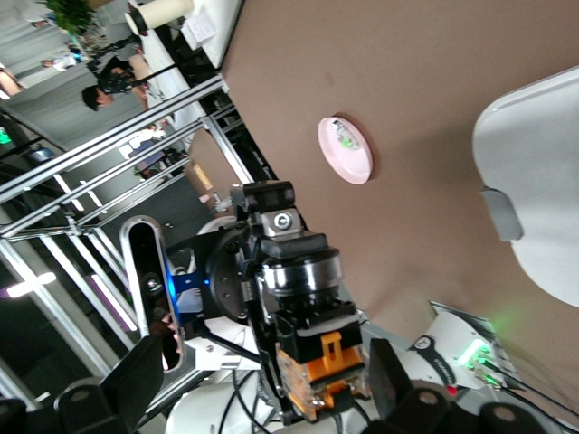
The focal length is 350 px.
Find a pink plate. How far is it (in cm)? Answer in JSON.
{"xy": [346, 150], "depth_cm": 86.1}
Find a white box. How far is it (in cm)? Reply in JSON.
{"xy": [533, 181], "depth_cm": 32.5}
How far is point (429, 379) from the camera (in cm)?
81.5
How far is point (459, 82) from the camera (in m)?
0.512
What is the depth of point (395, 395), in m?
0.112
